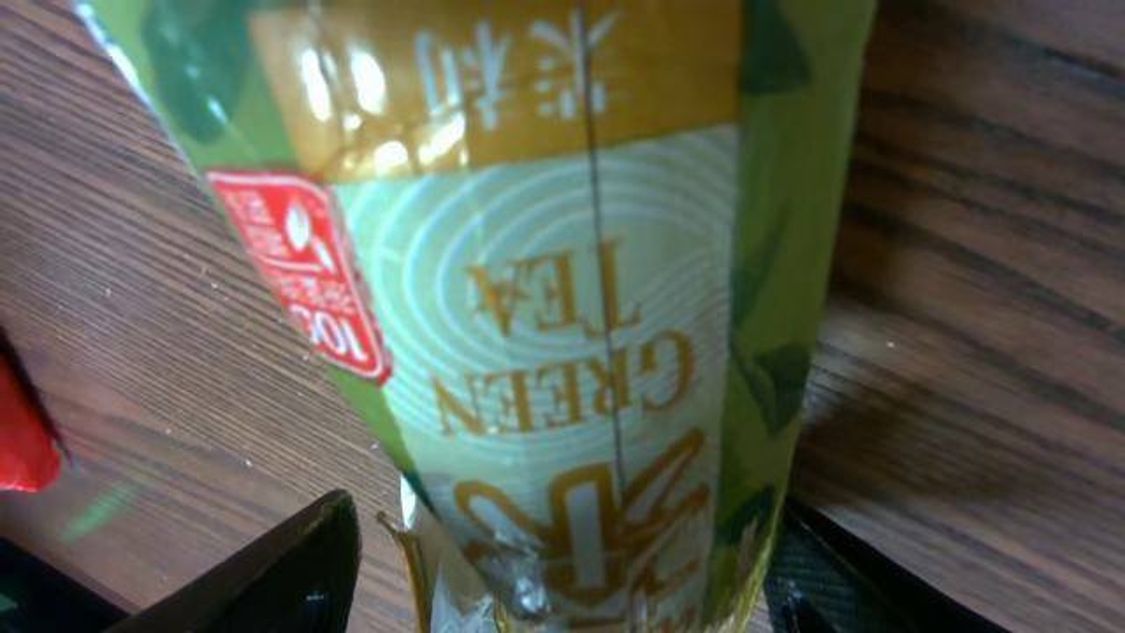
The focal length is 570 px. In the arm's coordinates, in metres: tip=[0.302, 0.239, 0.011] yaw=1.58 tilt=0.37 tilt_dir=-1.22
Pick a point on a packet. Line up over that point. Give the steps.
Packet: at (524, 181)
Where the gripper would land: (590, 448)
Offset right in the image ≈ 0.005 m (measured in the arm's xy plane; from this camera angle, the point appears left of the landing spot)
Offset up in the image ≈ 0.065 m
Image right, in the arm's axes = (cos(yaw), sin(yaw)) = (cos(1.58), sin(1.58)) = (-0.009, 1.000)
Image up, in the arm's axes = (-sin(yaw), cos(yaw)) = (-1.000, -0.009)
Move = offset right × image right + offset up × image up = 0.005 × (-0.009, 1.000) + 0.065 × (-1.000, -0.009) = (-0.065, 0.004) m
Target = tip + move = (0.302, 0.239) + (-0.065, 0.004) = (0.237, 0.243) m
Length of the move = √((-0.065)² + 0.004²) = 0.065 m
Already lined up (within 0.02 m)? 0.065 ≥ 0.02, so no
